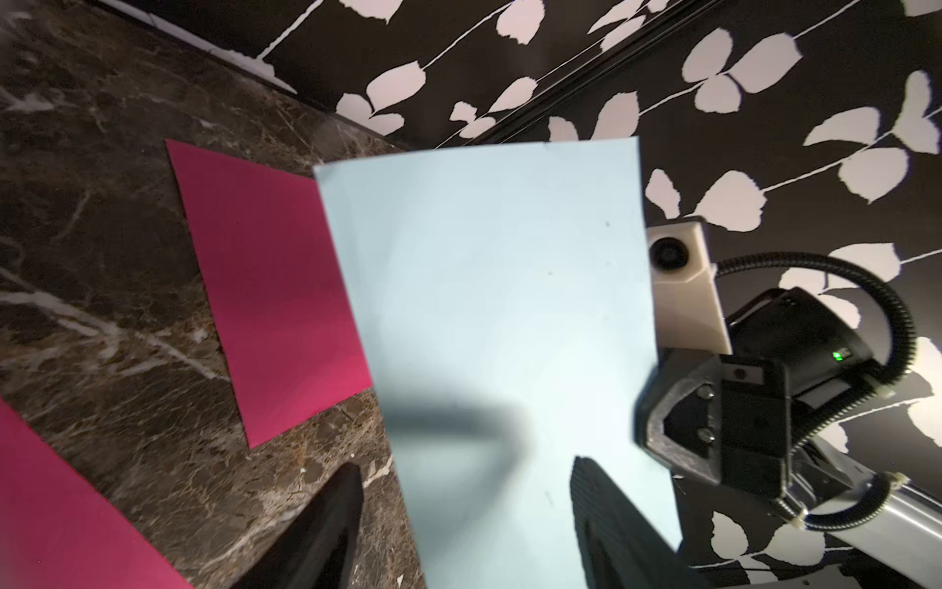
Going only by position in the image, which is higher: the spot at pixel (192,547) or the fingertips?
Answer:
The fingertips.
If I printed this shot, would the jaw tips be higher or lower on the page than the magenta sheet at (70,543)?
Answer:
Higher.
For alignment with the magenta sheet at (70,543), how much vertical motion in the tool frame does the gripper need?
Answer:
Down 6.7cm.
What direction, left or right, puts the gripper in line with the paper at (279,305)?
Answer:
Left.
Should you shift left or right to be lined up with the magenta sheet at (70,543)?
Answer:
Left.
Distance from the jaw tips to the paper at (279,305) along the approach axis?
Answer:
16.8cm.
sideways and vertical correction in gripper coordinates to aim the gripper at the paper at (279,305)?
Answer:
Left 14.6cm, then down 4.5cm.
